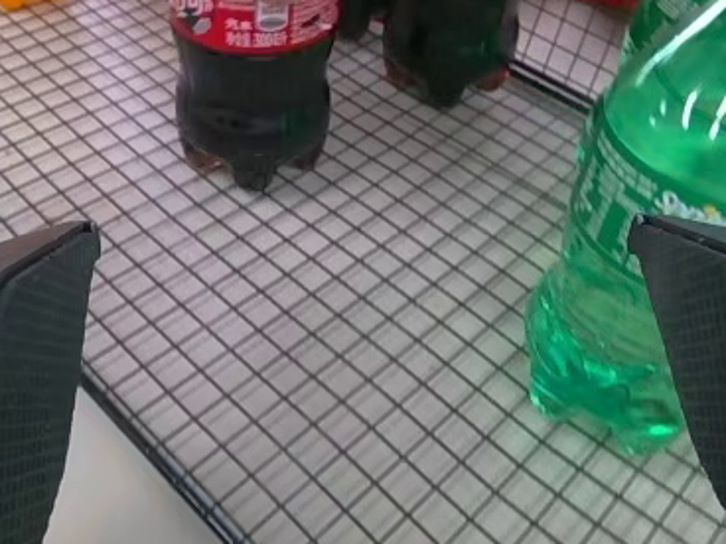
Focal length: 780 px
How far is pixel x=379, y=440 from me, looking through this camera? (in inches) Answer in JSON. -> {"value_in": 9.6}
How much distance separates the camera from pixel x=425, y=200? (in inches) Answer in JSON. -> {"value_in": 12.7}
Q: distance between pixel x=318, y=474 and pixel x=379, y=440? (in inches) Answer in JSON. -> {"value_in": 0.9}
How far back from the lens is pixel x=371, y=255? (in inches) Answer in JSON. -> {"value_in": 11.7}
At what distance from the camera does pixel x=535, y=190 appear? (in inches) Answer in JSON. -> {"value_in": 13.3}
